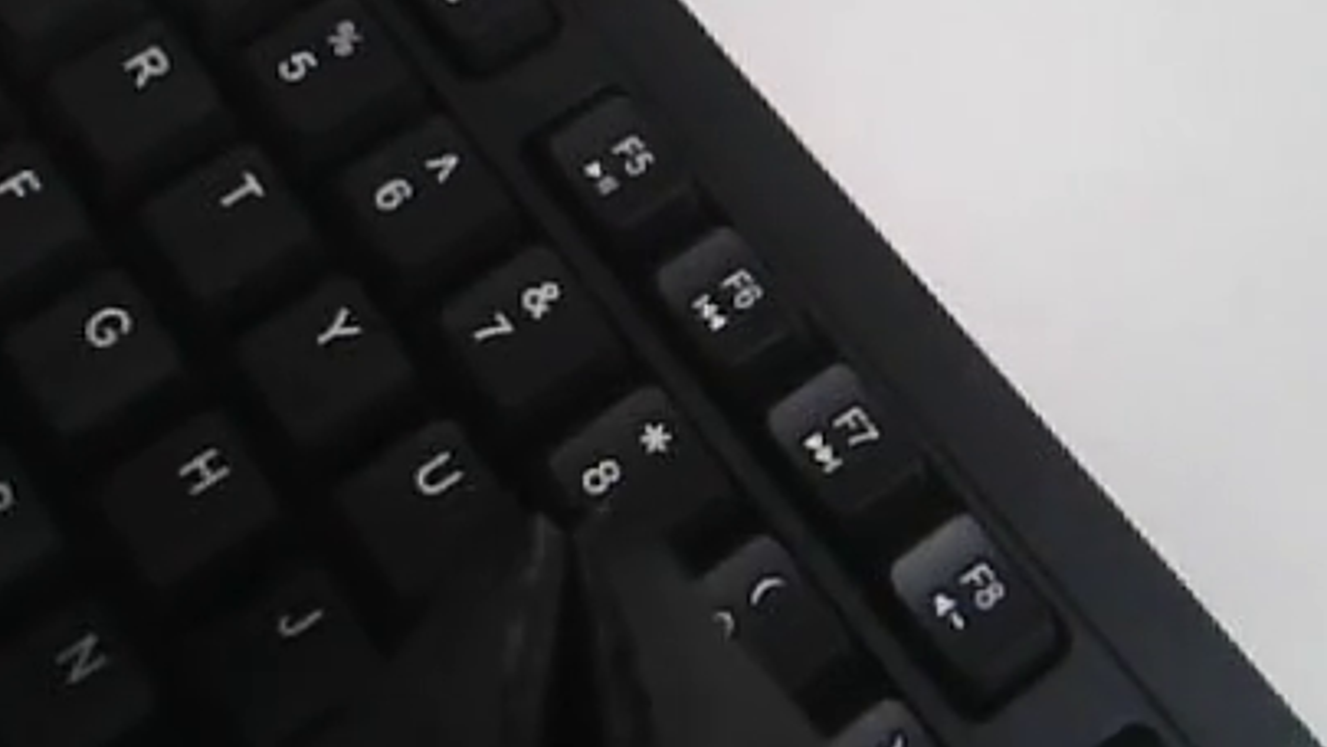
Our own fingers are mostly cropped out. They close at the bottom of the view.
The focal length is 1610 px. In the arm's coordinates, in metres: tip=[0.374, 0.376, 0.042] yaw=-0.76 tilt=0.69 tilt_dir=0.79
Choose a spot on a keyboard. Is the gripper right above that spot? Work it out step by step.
Keyboard: pixel (122, 181)
Spot straight below the gripper: (545, 737)
Offset right in the image ≈ -0.047 m
Offset up in the image ≈ 0.056 m
Image right, in the arm's axes = (cos(yaw), sin(yaw)) = (cos(-0.76), sin(-0.76)) = (0.725, -0.689)
Image up, in the arm's axes = (-sin(yaw), cos(yaw)) = (0.689, 0.725)
Move = offset right × image right + offset up × image up = -0.047 × (0.725, -0.689) + 0.056 × (0.689, 0.725) = (0.005, 0.073) m
New position = tip + move = (0.374, 0.376) + (0.005, 0.073) = (0.379, 0.449) m
Distance to move = √(0.005² + 0.073²) = 0.073 m
Lined up (within 0.02 m)? 0.073 ≥ 0.02, so no
